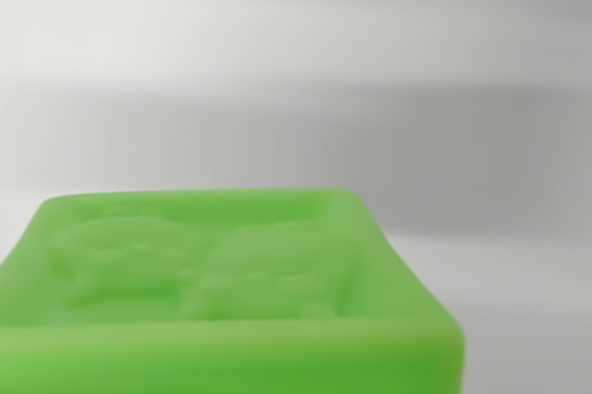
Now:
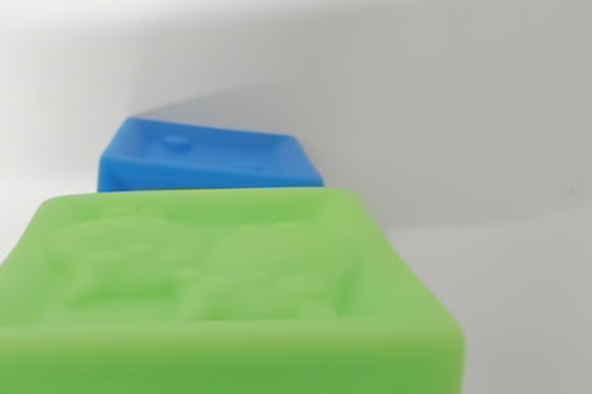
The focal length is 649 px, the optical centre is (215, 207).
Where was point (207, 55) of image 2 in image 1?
out of view
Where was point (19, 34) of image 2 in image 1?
out of view
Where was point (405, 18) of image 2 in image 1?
out of view
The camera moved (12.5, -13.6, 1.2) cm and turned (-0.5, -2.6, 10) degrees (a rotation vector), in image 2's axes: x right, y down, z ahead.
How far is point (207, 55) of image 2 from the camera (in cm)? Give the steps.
In image 1: out of view, so can't triangulate
Estimated depth ≈ 19.6 cm
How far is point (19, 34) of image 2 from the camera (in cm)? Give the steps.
In image 1: out of view, so can't triangulate
Estimated depth ≈ 19.4 cm
